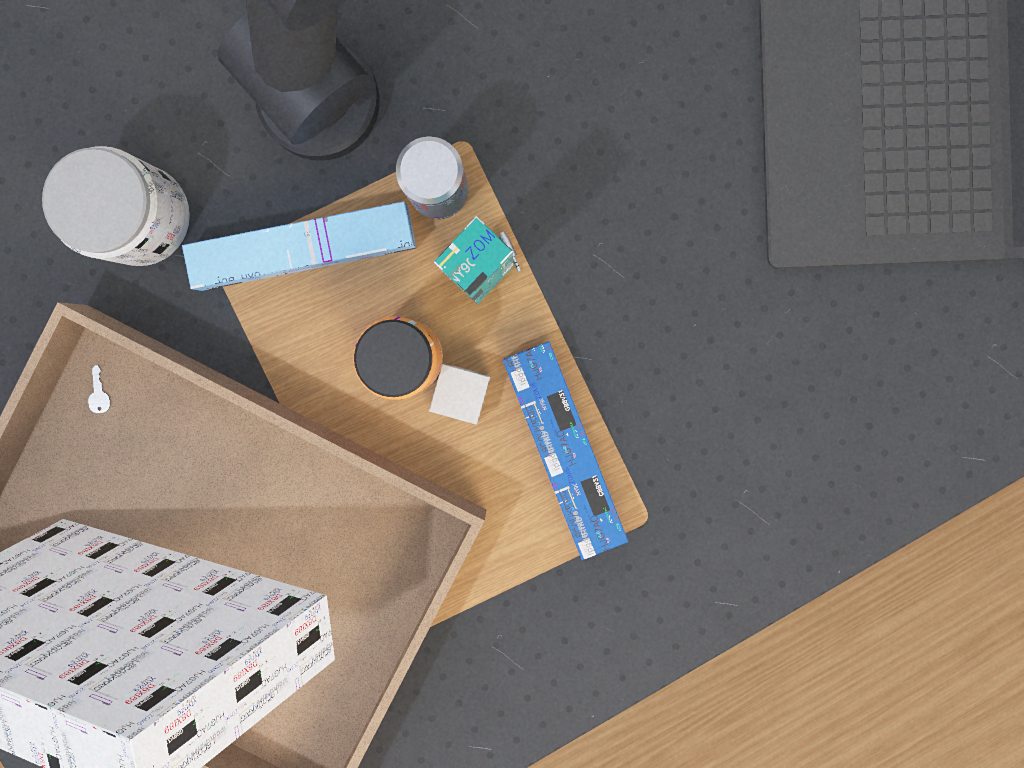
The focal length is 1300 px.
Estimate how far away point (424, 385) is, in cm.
105.5
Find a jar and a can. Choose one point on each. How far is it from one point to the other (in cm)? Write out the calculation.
Jar: at (115, 207), depth ≈ 102.4 cm
Can: at (432, 177), depth ≈ 101.9 cm
Difference in the image plane ≈ 25.2 cm
Depth difference = 102.4 - 101.9 = 0.5 cm
Distance = sqrt(difference in the image plane^2 + depth difference^2) = sqrt(25.2^2 + 0.5^2) = 25.2 cm
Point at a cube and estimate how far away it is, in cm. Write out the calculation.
Pixel: (459, 393)
Edge pixels: (453, 417), (466, 369)
Size in pixels = sqrt((466 - 453)^2 + (417 - 369)^2) = 50 px
Real size ≈ 4.3 cm
Distance from the camera = focal length * real size / size in pixels = 1300 * 4.3 / 50 = 111.8 cm
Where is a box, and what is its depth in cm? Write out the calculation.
Pixel: (565, 450)
Edge pixels: (525, 350), (604, 550)
Size in pixels = sqrt((604 - 525)^2 + (550 - 350)^2) = 215 px
Real size ≈ 18.6 cm
Distance from the camera = focal length * real size / size in pixels = 1300 * 18.6 / 215 = 112.5 cm
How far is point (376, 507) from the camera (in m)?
1.159
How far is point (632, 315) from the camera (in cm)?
115.7
